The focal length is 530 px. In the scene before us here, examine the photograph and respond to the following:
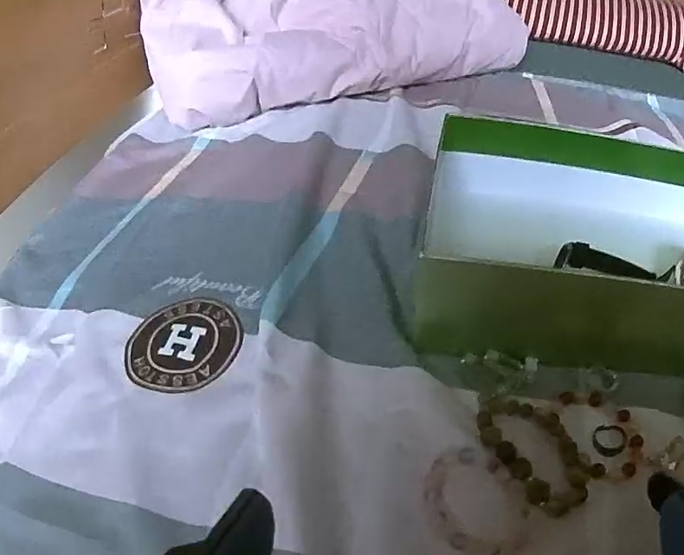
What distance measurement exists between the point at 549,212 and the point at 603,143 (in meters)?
0.077

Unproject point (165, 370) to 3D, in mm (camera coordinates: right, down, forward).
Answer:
(-110, 53, 313)

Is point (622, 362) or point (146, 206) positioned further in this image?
point (146, 206)

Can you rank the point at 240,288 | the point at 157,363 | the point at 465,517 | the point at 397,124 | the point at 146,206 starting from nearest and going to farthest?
the point at 465,517
the point at 157,363
the point at 240,288
the point at 146,206
the point at 397,124

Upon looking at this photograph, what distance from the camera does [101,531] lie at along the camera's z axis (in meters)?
0.230

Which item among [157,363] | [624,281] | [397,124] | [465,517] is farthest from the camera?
[397,124]

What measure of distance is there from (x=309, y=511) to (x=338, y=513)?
0.55 inches

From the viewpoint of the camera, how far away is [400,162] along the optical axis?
0.500 meters

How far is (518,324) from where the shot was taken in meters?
0.284

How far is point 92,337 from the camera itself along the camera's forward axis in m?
0.340

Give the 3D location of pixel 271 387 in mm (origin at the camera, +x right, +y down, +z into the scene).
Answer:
(-39, 57, 279)

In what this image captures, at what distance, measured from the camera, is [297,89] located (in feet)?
1.973

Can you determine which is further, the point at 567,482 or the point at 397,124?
the point at 397,124

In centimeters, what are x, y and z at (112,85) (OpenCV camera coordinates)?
(-29.4, -24.1, 59.1)

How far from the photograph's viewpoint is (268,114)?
0.610 metres

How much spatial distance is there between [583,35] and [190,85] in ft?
2.575

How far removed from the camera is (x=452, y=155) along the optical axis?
0.437 meters

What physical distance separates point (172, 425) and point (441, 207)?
0.268 meters

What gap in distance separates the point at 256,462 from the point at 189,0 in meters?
0.574

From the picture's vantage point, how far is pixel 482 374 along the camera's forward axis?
0.963 ft

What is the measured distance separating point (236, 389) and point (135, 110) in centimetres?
48.8

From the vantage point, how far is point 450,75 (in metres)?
0.694

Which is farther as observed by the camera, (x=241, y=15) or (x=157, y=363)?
(x=241, y=15)
